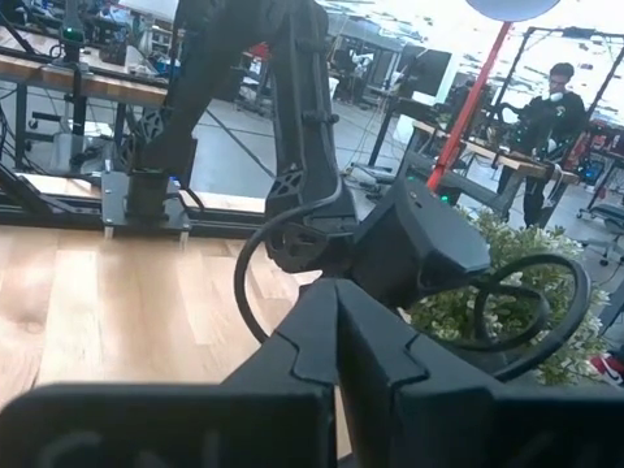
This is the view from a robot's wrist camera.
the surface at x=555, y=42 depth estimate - 334.1 centimetres.
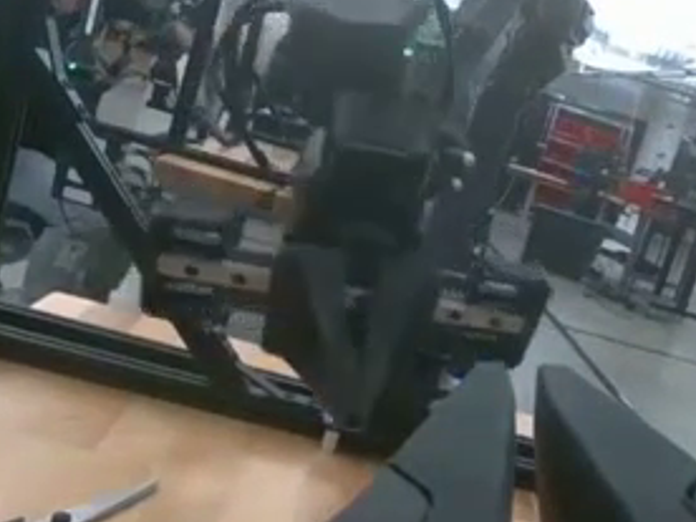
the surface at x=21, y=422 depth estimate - 57.4 centimetres.
